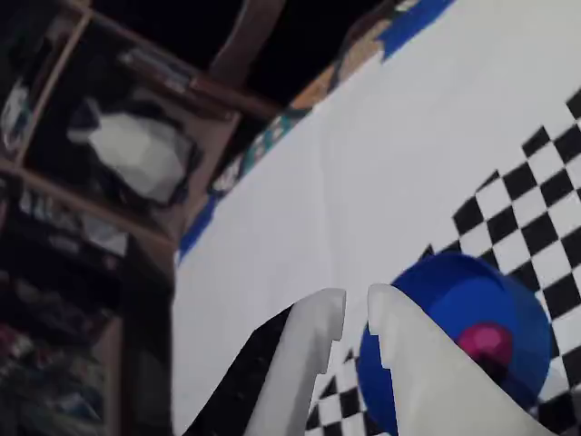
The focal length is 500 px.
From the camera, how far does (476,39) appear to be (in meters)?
0.343

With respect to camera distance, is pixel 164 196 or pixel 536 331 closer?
pixel 536 331

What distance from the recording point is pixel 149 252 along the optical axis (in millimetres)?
1167

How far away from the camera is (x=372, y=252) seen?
1.158 feet

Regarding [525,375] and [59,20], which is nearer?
[525,375]

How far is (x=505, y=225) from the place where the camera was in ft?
0.882

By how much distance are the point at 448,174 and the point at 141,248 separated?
0.986 metres

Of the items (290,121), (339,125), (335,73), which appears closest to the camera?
(339,125)

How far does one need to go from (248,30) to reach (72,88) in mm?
751

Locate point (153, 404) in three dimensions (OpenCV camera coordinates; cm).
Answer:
(-44.4, 48.9, 112.5)

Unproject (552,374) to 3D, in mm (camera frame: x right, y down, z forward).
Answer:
(111, 79, 210)

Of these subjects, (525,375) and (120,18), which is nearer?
(525,375)

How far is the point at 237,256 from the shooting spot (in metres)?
0.522

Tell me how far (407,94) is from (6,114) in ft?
3.994

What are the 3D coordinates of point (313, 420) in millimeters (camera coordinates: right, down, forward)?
(-9, 150, 338)

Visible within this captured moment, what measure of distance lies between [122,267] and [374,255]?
0.891m

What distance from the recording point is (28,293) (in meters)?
0.924

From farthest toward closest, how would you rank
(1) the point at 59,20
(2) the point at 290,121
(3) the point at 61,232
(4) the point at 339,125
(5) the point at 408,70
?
(1) the point at 59,20 > (3) the point at 61,232 > (2) the point at 290,121 > (4) the point at 339,125 > (5) the point at 408,70

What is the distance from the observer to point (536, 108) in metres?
0.276

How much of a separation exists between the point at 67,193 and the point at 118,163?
19.1 centimetres

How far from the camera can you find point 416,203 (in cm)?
33.5

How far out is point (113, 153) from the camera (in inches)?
46.07
